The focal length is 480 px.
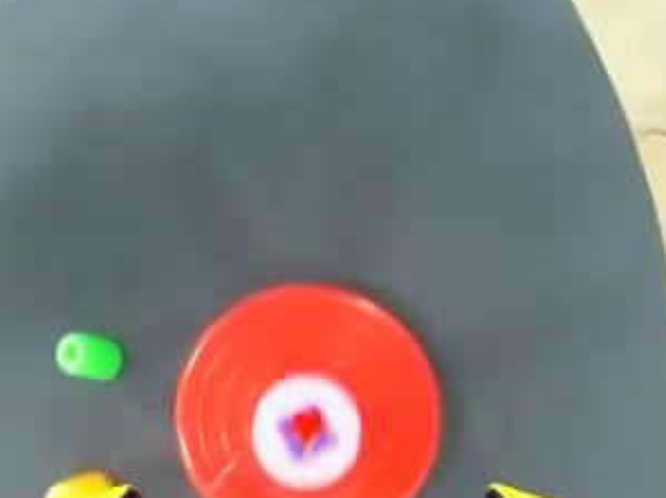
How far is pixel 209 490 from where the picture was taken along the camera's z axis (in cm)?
25.8

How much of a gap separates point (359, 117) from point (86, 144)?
0.747 ft

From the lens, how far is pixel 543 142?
372 millimetres

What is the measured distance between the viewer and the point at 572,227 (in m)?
0.346

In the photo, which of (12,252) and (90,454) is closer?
(90,454)

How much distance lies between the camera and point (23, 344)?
0.304 metres

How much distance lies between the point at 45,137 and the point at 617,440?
1.761ft

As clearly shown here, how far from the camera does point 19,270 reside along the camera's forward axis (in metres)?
0.322

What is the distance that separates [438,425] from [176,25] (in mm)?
411

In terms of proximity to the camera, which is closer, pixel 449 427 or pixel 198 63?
pixel 449 427

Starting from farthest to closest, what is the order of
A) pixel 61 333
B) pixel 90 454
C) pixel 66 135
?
pixel 66 135 → pixel 61 333 → pixel 90 454

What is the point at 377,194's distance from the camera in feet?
1.142

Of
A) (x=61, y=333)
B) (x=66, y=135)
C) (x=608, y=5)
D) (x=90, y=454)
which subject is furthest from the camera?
(x=608, y=5)

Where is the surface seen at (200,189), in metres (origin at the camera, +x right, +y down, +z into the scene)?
(-0.098, -0.047, 0.346)

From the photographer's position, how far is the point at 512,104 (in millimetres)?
383

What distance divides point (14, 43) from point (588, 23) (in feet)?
5.516

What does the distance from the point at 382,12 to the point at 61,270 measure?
0.360 meters

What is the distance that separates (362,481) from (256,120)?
276 millimetres

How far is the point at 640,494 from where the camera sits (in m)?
0.278

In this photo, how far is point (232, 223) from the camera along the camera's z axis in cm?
33.8

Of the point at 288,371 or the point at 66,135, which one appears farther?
the point at 66,135

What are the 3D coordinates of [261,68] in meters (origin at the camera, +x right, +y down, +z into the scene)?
(-0.060, -0.157, 0.384)

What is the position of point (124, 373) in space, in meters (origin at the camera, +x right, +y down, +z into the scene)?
(-0.146, 0.083, 0.300)
